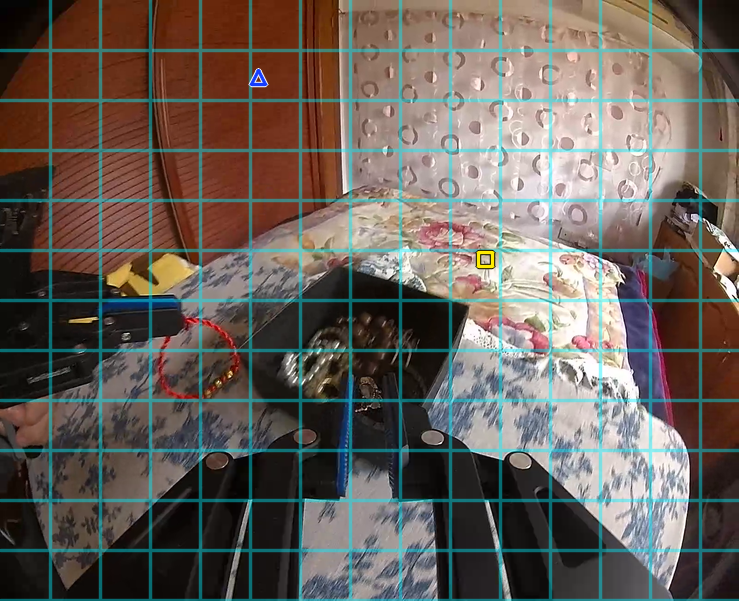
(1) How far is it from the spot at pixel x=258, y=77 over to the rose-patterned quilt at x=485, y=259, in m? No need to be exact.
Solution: 1.09 m
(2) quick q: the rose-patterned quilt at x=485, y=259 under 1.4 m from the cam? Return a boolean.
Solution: true
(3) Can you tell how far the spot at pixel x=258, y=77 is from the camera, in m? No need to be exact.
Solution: 0.73 m
